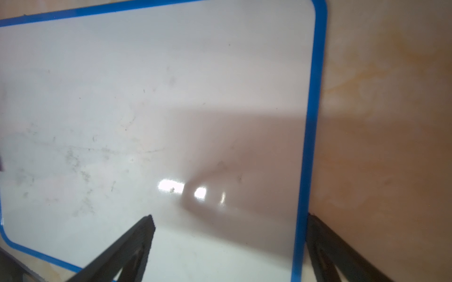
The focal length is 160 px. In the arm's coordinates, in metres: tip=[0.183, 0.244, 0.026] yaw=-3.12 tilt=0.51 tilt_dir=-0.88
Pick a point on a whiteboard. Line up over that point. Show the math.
Whiteboard: at (159, 104)
Where the gripper would land: (235, 211)
Gap right in the picture: about -0.059 m
Gap up in the picture: about 0.072 m
Picture right, in the arm's axes = (cos(yaw), sin(yaw)) = (cos(-3.12), sin(-3.12)) = (-1.000, -0.022)
Picture up, in the arm's axes = (-sin(yaw), cos(yaw)) = (0.022, -1.000)
Move = gap right * picture right + gap up * picture up = -0.059 * (-1.000, -0.022) + 0.072 * (0.022, -1.000) = (0.061, -0.071) m
Target = tip + move = (0.183, 0.244) + (0.061, -0.071) = (0.244, 0.173) m
Distance to move = sqrt(0.061^2 + (-0.071)^2) = 0.094 m
Lined up to begin with (within 0.02 m)? 0.094 >= 0.02, so no
